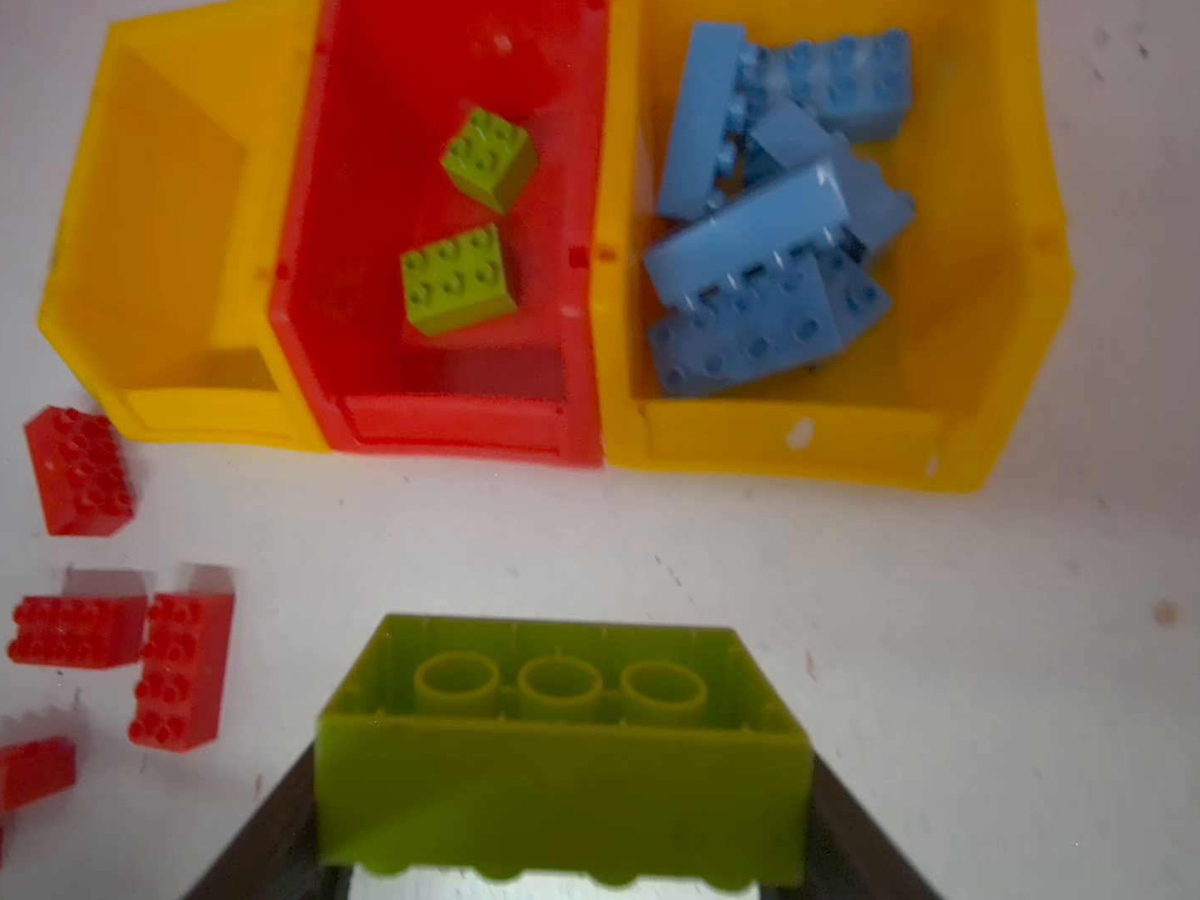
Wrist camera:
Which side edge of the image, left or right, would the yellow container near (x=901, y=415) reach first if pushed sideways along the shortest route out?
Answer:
right
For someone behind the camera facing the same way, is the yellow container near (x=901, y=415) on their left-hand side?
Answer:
no
